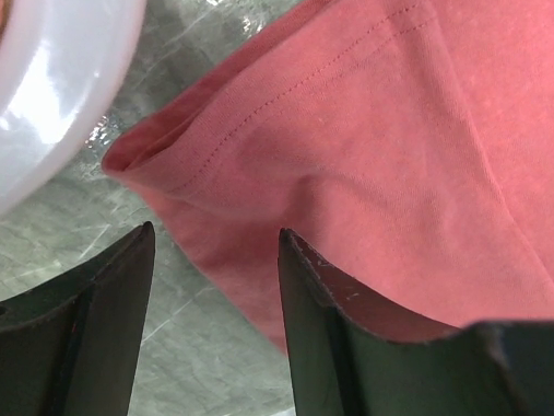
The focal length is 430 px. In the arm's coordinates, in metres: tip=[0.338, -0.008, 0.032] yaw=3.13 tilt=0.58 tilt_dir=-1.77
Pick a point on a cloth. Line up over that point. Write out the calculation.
Cloth: at (400, 123)
Spot straight below the gripper: (211, 216)
Gap right in the image ≈ 0.072 m
Gap up in the image ≈ 0.036 m
Image right, in the arm's axes = (cos(yaw), sin(yaw)) = (cos(3.13), sin(3.13)) = (-1.000, 0.012)
Image up, in the arm's axes = (-sin(yaw), cos(yaw)) = (-0.012, -1.000)
Move = gap right × image right + gap up × image up = 0.072 × (-1.000, 0.012) + 0.036 × (-0.012, -1.000) = (-0.072, -0.035) m
Goal = tip + move = (0.338, -0.008) + (-0.072, -0.035) = (0.266, -0.043) m
Length of the move = √((-0.072)² + (-0.035)²) = 0.080 m
Lined up before moving (within 0.02 m)? 0.080 ≥ 0.02, so no
